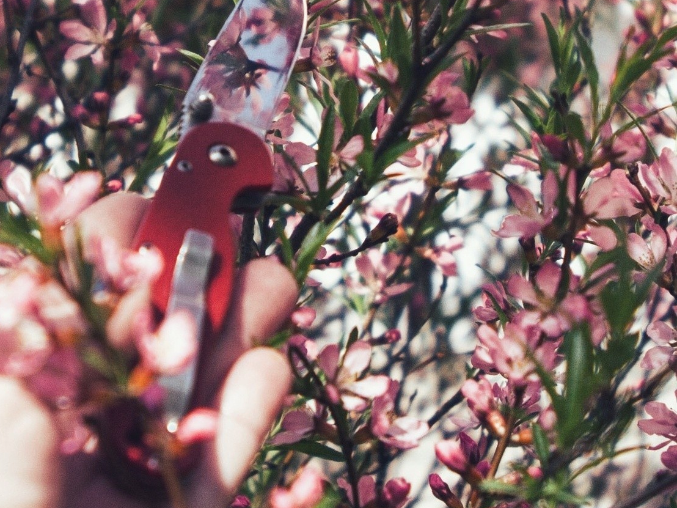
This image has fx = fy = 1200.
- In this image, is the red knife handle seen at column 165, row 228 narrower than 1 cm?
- No
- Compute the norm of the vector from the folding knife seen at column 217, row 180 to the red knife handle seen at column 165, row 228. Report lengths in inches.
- 0.9 in
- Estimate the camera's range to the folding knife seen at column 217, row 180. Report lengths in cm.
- 36.3 cm
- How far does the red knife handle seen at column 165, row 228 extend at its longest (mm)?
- 115 mm
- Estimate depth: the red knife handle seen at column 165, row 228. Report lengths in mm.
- 365 mm
